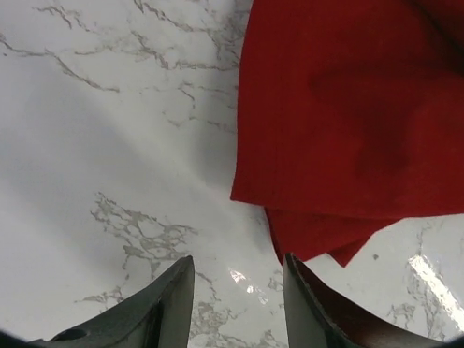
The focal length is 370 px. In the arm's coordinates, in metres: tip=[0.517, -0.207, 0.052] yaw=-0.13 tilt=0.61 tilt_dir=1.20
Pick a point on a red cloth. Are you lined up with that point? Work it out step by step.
Red cloth: at (386, 107)
Going straight down, the gripper lands at: (226, 236)
Offset right in the picture ≈ 0.064 m
Offset up in the picture ≈ 0.062 m
Picture right, in the arm's axes = (cos(yaw), sin(yaw)) = (cos(-0.13), sin(-0.13)) = (0.992, -0.130)
Picture up, in the arm's axes = (-sin(yaw), cos(yaw)) = (0.130, 0.992)
Move = offset right × picture right + offset up × picture up = 0.064 × (0.992, -0.130) + 0.062 × (0.130, 0.992) = (0.072, 0.053) m
Target = tip + move = (0.517, -0.207) + (0.072, 0.053) = (0.589, -0.154) m
Distance to move = √(0.072² + 0.053²) = 0.089 m
Lined up (within 0.02 m)? 0.089 ≥ 0.02, so no
